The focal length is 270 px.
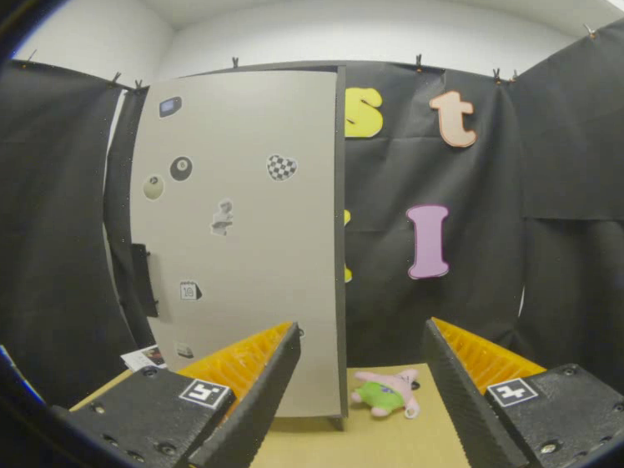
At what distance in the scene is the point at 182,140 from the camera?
40.3 centimetres

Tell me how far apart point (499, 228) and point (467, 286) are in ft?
0.97

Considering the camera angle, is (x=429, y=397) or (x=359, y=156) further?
(x=359, y=156)

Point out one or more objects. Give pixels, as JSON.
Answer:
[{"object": "shoe cabinet", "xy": [245, 249]}, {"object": "dark handle", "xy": [144, 278]}, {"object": "wooden table", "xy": [330, 467]}, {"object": "printed card", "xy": [144, 355]}]

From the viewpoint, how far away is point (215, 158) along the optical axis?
0.41 metres

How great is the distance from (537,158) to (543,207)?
227 mm

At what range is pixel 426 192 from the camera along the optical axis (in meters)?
0.94

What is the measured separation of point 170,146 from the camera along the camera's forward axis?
0.40 metres

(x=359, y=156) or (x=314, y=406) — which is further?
(x=359, y=156)

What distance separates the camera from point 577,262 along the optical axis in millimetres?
558

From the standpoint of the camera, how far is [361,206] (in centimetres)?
97.9

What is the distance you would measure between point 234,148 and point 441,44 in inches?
47.46

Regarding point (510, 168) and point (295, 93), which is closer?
point (295, 93)

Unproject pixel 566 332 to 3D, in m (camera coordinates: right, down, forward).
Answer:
(0.876, 0.439, 0.558)

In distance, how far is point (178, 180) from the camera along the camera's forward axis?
0.41 metres

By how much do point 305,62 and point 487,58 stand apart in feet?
3.52

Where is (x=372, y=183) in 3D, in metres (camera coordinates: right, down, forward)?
(0.222, -0.217, 0.966)

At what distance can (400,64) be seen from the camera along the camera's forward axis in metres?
0.91
